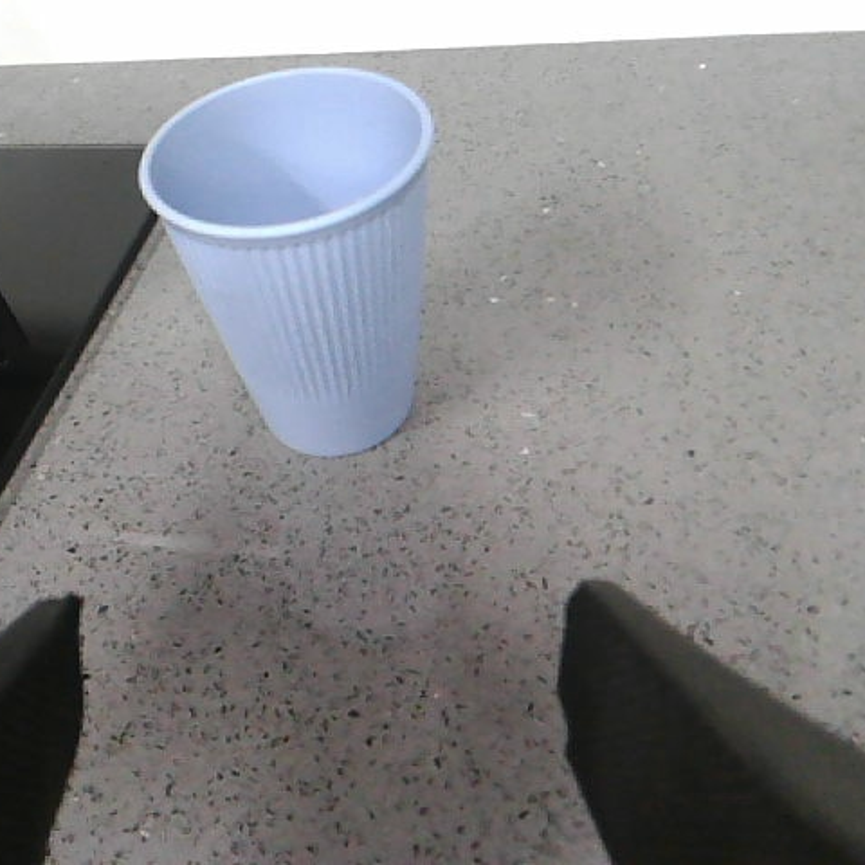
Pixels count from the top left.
Query: Before I go further, how long is the light blue ribbed cup at 285,181 (millimeters)?
Result: 113
Query: Is the light blue ribbed cup at 285,181's width under 30 mm? (Y/N)
Result: N
Query: Please report the distance between the lens and the light blue ribbed cup at 285,181. [millimeters]
Result: 281
